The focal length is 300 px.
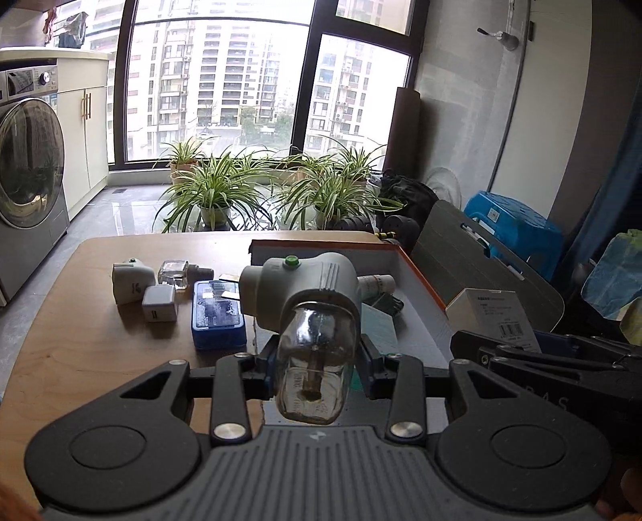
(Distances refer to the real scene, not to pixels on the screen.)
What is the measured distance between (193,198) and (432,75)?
1.540m

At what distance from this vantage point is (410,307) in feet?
1.347

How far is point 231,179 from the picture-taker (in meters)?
1.253

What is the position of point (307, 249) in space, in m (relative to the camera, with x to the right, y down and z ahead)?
(-0.016, -0.031, 0.433)

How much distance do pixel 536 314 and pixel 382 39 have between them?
179.6 cm

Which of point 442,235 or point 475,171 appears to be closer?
point 442,235

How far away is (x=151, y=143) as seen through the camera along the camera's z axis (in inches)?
64.39

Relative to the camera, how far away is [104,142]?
4.668 ft

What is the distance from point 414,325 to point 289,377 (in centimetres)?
31.0

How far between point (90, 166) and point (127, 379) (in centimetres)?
172.6

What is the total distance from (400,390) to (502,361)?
0.075m

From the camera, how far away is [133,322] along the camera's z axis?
30.4 cm

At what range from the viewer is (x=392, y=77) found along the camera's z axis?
163.4 centimetres

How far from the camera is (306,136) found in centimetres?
181.5

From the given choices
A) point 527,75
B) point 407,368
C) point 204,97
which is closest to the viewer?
point 407,368

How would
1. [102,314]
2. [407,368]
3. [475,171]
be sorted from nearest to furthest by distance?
[407,368] → [102,314] → [475,171]

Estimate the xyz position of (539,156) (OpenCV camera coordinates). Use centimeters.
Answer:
(84.9, -43.8, 83.3)

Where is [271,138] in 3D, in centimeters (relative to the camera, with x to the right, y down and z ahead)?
(-31.1, -86.9, 180.0)

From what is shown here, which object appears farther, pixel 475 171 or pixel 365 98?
pixel 365 98

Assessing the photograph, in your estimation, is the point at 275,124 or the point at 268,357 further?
the point at 275,124

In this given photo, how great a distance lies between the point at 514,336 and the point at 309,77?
1.898 m

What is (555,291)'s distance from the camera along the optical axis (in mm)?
525

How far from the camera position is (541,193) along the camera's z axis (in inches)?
33.67
